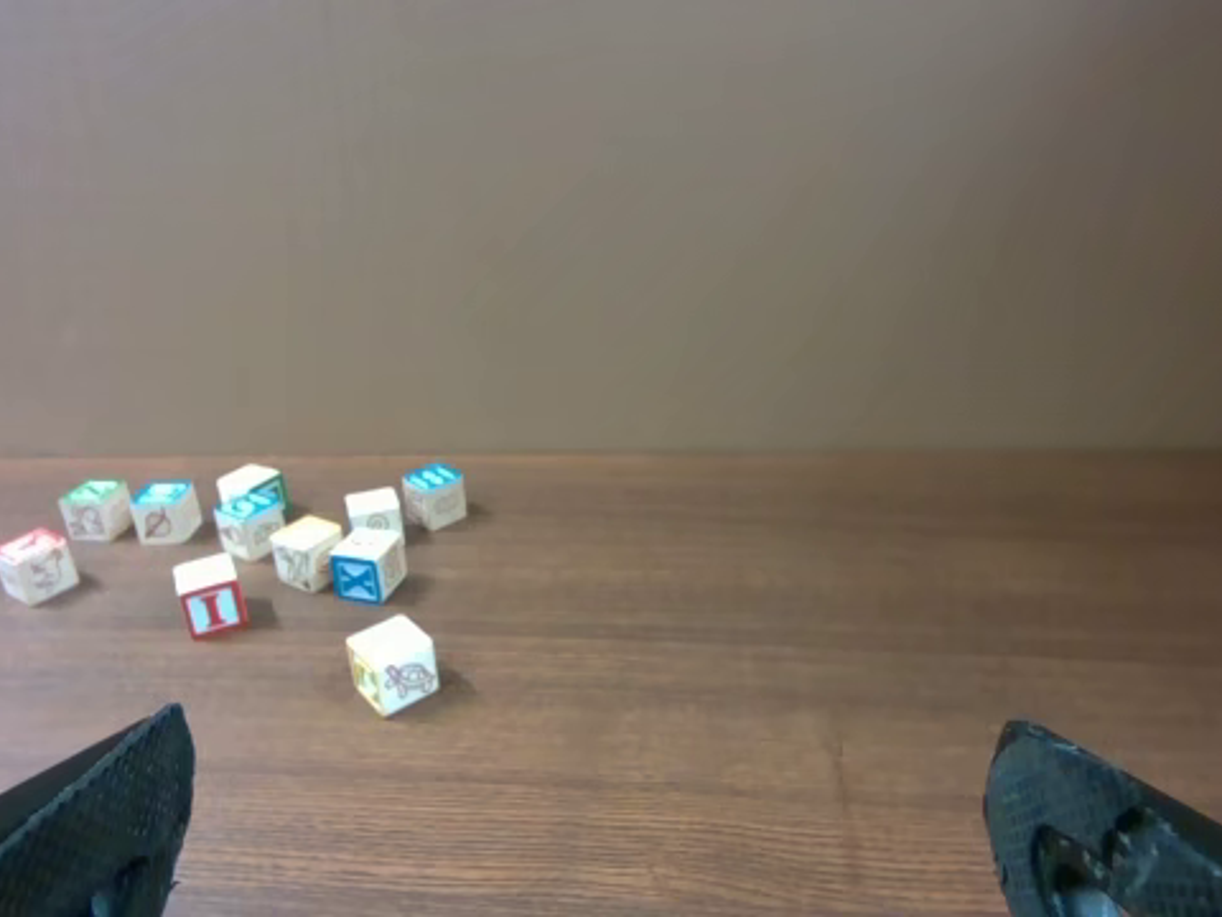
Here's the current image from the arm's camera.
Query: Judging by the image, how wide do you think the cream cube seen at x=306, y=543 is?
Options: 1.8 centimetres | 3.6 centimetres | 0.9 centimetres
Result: 3.6 centimetres
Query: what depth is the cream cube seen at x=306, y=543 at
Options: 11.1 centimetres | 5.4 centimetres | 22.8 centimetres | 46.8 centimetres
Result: 46.8 centimetres
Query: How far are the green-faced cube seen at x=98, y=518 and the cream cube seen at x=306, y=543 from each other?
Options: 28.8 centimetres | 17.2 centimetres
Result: 17.2 centimetres
